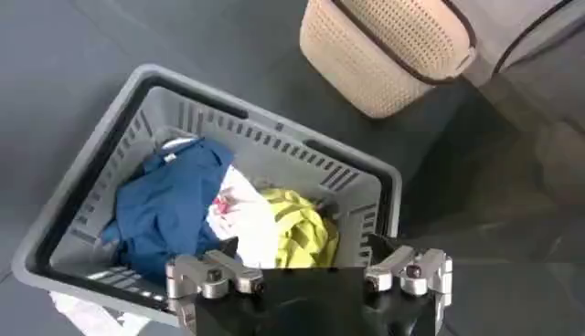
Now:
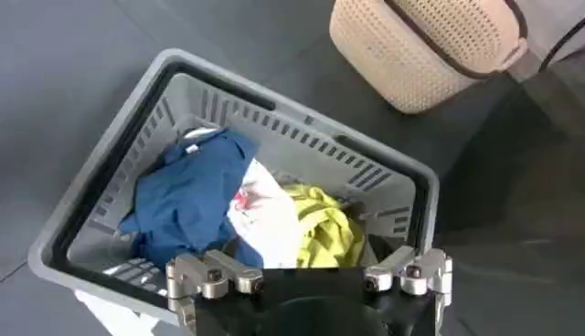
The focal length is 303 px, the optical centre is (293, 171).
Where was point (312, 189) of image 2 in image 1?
[287, 192]
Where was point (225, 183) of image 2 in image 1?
[203, 190]
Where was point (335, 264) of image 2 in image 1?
[312, 262]
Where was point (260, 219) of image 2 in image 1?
[238, 222]
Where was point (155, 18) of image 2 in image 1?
[130, 34]
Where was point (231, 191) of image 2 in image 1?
[209, 196]
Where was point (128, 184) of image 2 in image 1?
[108, 193]
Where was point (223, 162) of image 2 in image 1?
[200, 169]
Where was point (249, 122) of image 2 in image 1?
[225, 131]
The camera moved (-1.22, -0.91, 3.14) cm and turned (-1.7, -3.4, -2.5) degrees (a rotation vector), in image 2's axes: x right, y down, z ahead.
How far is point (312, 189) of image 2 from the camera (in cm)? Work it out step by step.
Match in image 1: (287, 192)
Lens distortion: small
With the camera's turn undone = (287, 192) rotated by (1.7, 3.4, 2.5) degrees = (304, 183)
Shift in x = 304 - 312 = -8 px, too small to triangulate
Depth by eye ~ 55.3 cm
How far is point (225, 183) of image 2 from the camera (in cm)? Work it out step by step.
Match in image 1: (203, 190)
Lens distortion: small
With the camera's turn undone = (203, 190) rotated by (1.7, 3.4, 2.5) degrees = (222, 177)
Shift in y = 177 - 183 = -6 px, too small to triangulate
Depth by eye ~ 47.3 cm
